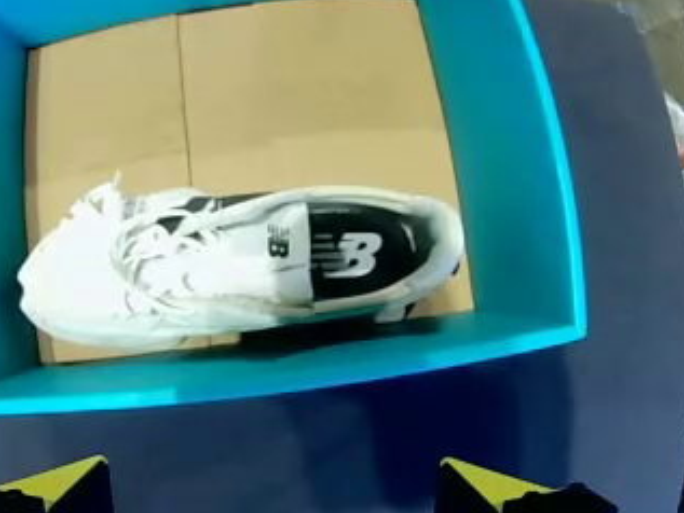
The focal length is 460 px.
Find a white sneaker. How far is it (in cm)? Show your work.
Position in the image: (162, 268)
Edges: (239, 331), (243, 198)
Apparent size = √((243 - 239)² + (331 - 198)²) = 133 px
True size ≈ 7.2 cm
Distance = focal length · true size / apparent size = 460 · 7.2 / 133 = 24.9 cm
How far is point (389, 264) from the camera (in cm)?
28.8
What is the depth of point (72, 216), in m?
0.260
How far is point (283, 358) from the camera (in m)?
0.242
